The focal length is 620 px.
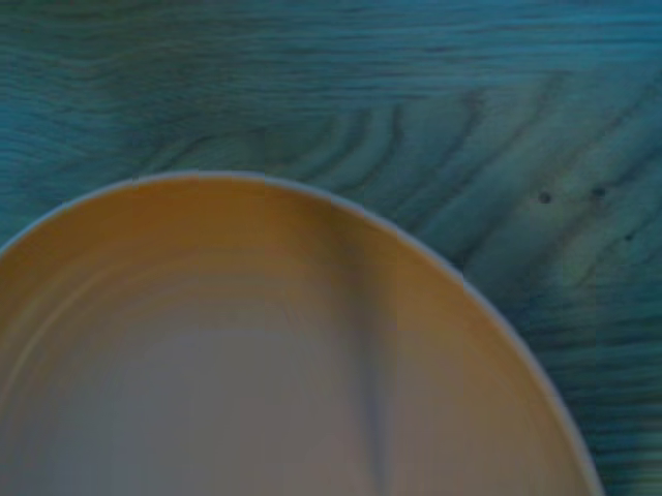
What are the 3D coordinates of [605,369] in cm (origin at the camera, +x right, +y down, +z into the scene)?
(6.3, 2.8, 14.9)

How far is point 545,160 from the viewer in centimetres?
15.4

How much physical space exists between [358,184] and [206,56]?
0.06m

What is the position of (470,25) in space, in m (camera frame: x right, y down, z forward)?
(0.034, -0.059, 0.161)

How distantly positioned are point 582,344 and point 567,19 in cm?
8.0

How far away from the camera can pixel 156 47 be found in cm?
19.1

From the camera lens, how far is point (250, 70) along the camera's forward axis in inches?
7.11

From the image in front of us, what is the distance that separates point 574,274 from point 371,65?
0.250 feet

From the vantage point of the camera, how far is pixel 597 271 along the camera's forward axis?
0.15 meters

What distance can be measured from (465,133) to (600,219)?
3.9 centimetres

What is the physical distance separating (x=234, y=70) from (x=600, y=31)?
0.10 metres

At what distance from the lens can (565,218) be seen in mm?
153

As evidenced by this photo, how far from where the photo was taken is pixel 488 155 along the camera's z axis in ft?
0.52

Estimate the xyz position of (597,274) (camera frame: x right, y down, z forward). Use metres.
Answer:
(0.062, 0.005, 0.150)

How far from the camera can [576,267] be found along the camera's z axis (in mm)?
151

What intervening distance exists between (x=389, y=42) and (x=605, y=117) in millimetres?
59

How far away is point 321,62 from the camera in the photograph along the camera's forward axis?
174mm

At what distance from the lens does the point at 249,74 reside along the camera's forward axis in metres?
0.18
